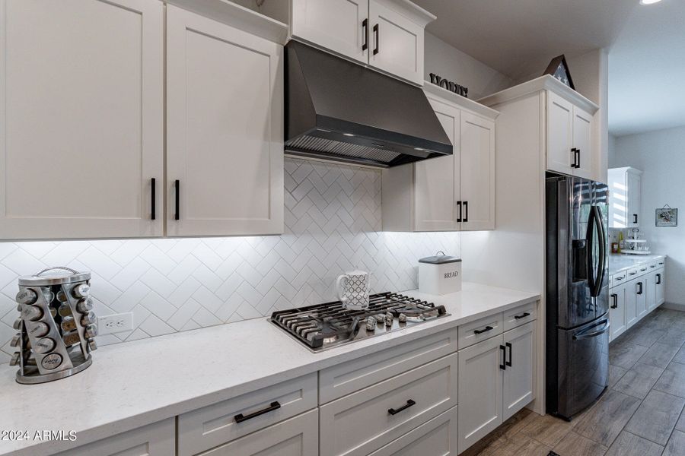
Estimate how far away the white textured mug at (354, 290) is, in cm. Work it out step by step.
Opposite edges: (354, 270), (354, 310)
Real size ≈ 22.2 cm
Size in the image = 310 - 270 = 40 px
Focal length ≈ 330 px
Depth = focal length × real size / size in the image = 330 × 22.2 / 40 = 183.2 cm
